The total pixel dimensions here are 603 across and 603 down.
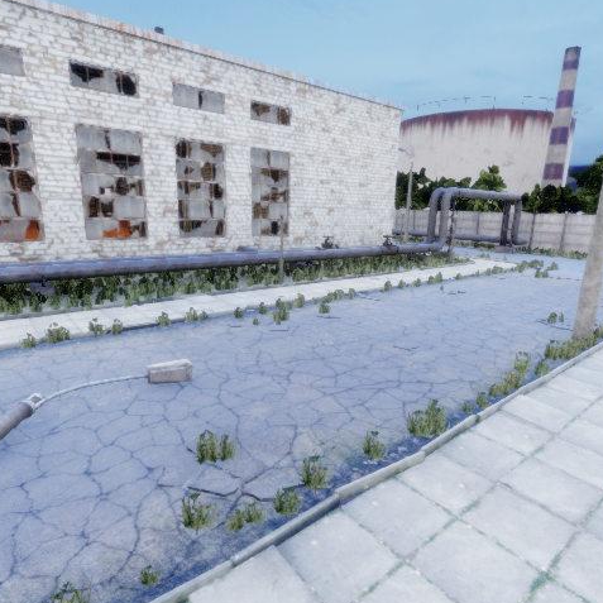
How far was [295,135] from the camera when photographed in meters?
25.4

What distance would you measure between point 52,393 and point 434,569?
725cm

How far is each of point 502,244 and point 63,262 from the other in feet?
129

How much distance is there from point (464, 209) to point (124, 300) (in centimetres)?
4711

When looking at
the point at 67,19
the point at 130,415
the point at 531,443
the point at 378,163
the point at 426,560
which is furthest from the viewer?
the point at 378,163

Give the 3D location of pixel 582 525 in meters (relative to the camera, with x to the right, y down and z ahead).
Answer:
(3.35, 2.67, 4.69)

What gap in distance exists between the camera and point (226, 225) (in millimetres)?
23819

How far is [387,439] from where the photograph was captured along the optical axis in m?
6.45

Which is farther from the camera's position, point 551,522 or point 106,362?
point 106,362

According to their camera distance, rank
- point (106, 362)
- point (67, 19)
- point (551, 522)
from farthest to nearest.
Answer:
point (67, 19) > point (106, 362) > point (551, 522)

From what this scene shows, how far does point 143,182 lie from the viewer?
20636 millimetres

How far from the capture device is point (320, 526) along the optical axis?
465 centimetres

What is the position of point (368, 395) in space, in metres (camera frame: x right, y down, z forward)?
(1.34, 1.87, 8.00)

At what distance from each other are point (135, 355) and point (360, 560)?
7452mm

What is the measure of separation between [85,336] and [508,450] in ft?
34.2

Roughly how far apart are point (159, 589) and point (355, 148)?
94.6ft

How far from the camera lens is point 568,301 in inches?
673

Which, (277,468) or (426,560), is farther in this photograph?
(277,468)

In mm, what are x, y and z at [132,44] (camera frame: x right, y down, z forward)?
(-7790, -11824, 19076)

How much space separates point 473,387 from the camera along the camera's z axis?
842cm

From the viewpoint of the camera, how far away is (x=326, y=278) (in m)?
20.5

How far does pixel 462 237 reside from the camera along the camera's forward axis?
43345 millimetres

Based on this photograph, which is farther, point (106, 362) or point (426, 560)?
point (106, 362)
